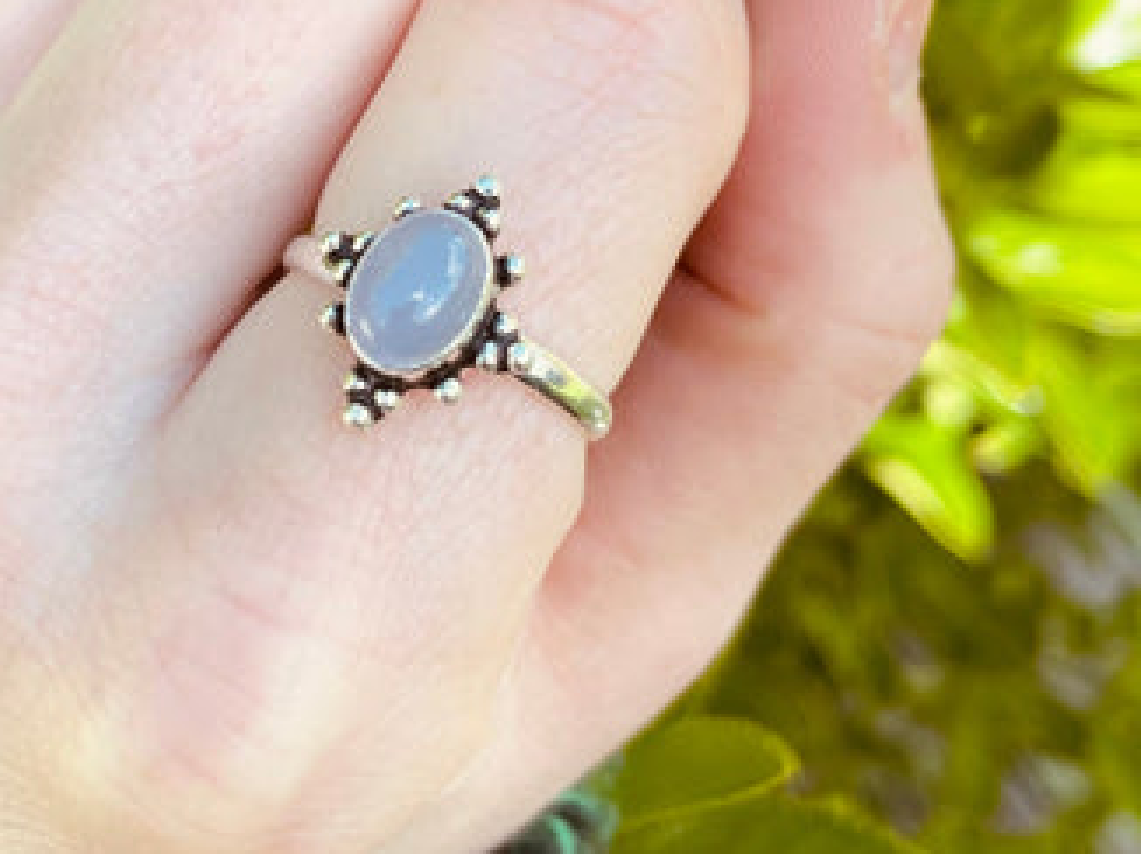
What width must the gripper clear to close on the bezel setting at column 453, row 358, in millimeters? -> Roughly 11 millimeters
Give me the depth of the oval gemstone at column 418, row 292. Measure in millimeters. -> Roughly 163 millimeters
Test: the silver ring at column 435, row 309 width greater than 30 millimeters? -> No
